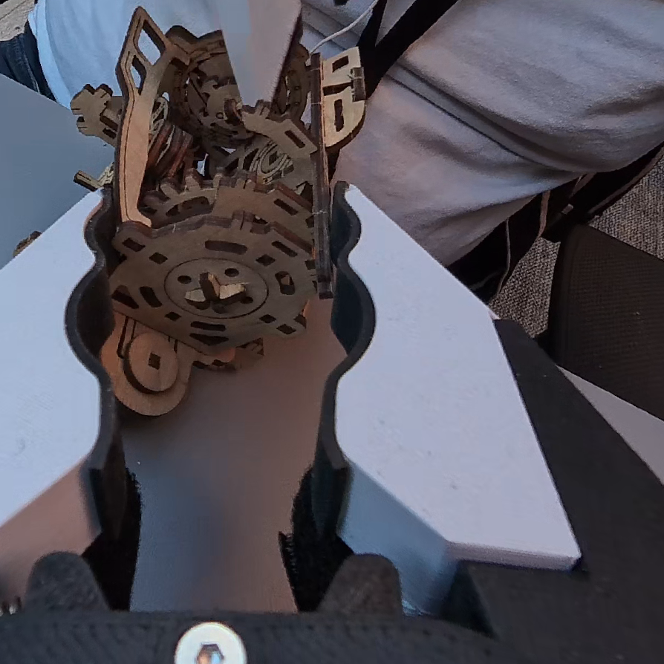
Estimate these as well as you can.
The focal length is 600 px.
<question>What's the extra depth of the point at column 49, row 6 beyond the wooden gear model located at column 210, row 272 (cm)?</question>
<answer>roughly 18.4 cm</answer>
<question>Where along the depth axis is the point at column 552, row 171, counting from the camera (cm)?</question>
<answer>roughly 32.4 cm</answer>
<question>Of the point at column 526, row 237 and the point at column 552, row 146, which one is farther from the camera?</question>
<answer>the point at column 526, row 237</answer>
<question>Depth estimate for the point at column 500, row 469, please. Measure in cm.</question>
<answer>roughly 7.7 cm</answer>
